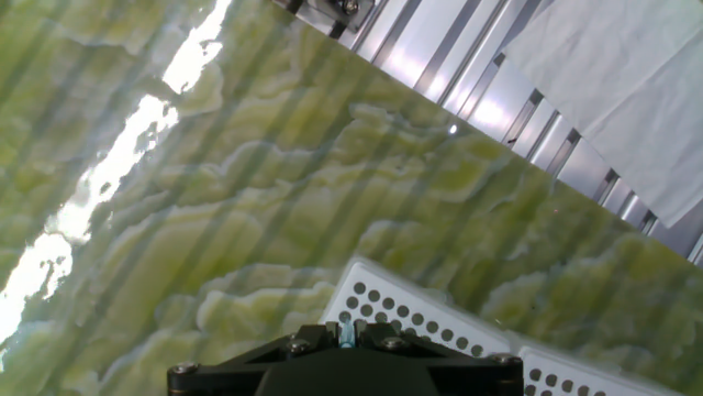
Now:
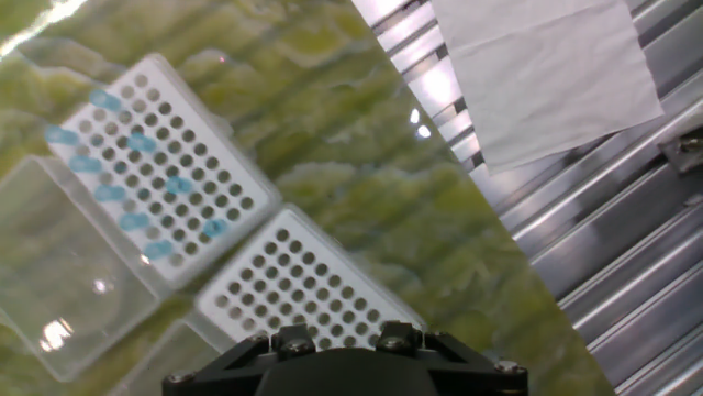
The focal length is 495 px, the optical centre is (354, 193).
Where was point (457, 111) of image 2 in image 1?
[612, 183]
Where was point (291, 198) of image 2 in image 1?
[502, 324]
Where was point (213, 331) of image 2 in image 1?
out of view
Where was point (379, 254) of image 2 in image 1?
[601, 342]
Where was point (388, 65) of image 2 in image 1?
[532, 169]
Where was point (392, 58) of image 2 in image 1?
[533, 161]
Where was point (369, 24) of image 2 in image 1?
[499, 140]
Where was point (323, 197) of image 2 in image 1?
[528, 311]
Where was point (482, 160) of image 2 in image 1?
[655, 216]
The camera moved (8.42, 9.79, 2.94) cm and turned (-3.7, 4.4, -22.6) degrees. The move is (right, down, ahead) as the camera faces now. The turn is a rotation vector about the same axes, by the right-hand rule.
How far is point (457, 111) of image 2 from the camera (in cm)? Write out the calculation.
Match in image 1: (612, 183)
Lens distortion: small
With the camera's turn undone = (612, 183) rotated by (3.7, -4.4, 22.6) degrees = (557, 242)
Parallax in y = 242 - 111 = 131 px
Pixels from centre = 242 - 193 = 49 px
Depth = (focal length * move down - pixels from centre * move ahead) / parallax = (495 * 9.79 - 49 * 2.94) / 131 = (4846.05 - 144.06) / 131 = 4701.99 / 131 = 35.9 cm
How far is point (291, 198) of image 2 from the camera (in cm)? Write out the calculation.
Match in image 1: (502, 324)
Lens distortion: small
With the camera's turn undone = (502, 324) rotated by (3.7, -4.4, 22.6) degrees = (407, 327)
Parallax in y = 327 - 198 = 129 px
Pixels from centre = 327 - 193 = 134 px
Depth = (focal length * move down - pixels from centre * move ahead) / parallax = (495 * 9.79 - 134 * 2.94) / 129 = (4846.05 - 393.96) / 129 = 4452.09 / 129 = 34.5 cm
